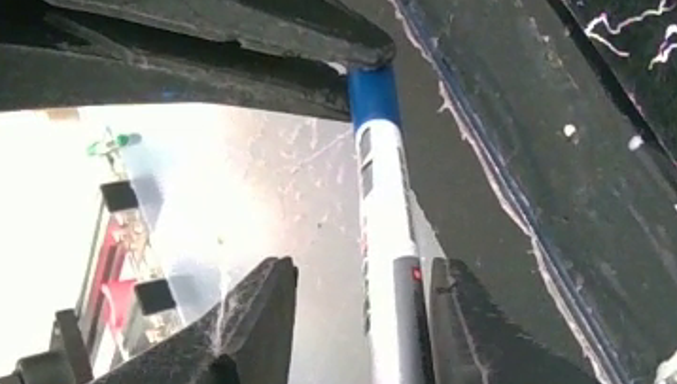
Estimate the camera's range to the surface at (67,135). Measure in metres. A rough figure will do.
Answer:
0.96 metres.
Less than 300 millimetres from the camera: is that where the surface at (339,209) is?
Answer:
No.
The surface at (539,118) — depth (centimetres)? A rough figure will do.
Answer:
30 centimetres.
